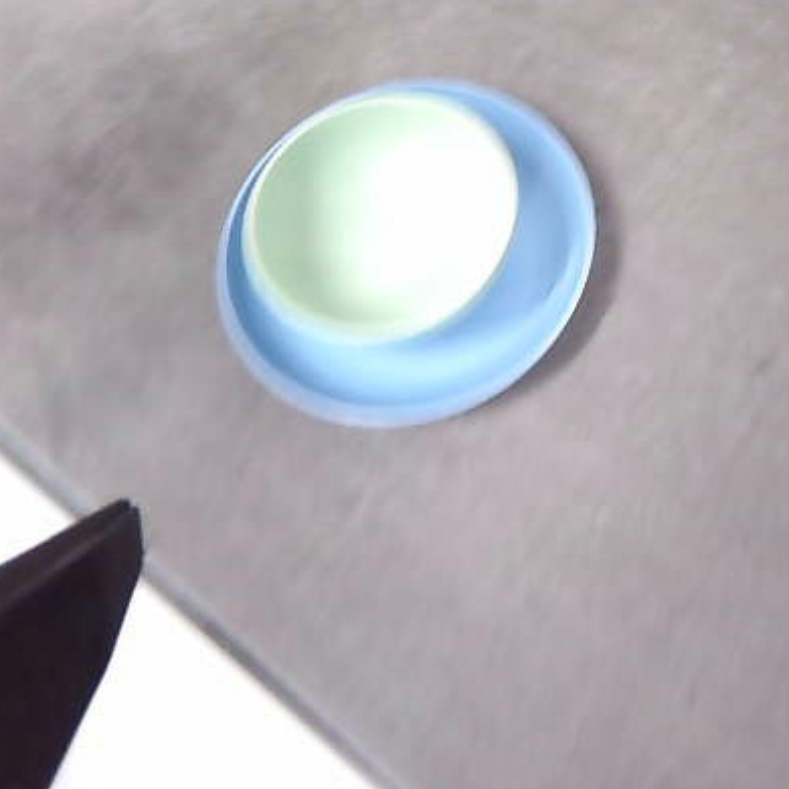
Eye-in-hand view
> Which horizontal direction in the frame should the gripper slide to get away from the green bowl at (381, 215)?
Right.
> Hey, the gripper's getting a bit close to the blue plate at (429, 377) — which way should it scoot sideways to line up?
Left.
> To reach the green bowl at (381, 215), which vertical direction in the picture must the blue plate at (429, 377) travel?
Up.
